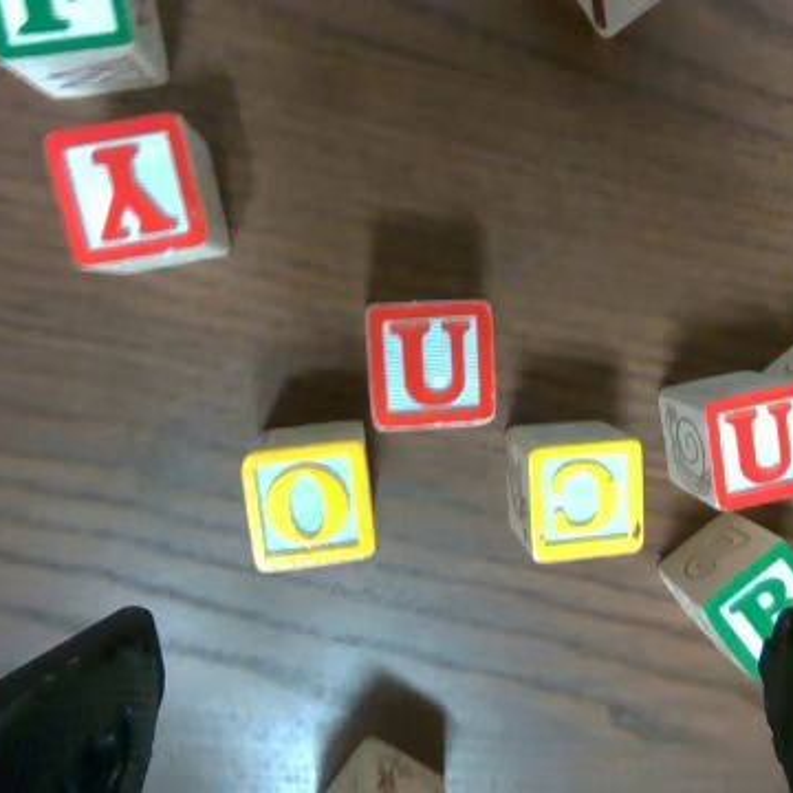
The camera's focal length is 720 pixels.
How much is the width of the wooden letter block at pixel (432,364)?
3.0 cm
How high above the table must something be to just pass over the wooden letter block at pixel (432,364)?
3.1 cm
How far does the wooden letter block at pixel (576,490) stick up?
3.1 cm
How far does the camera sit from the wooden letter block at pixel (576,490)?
18.4 cm
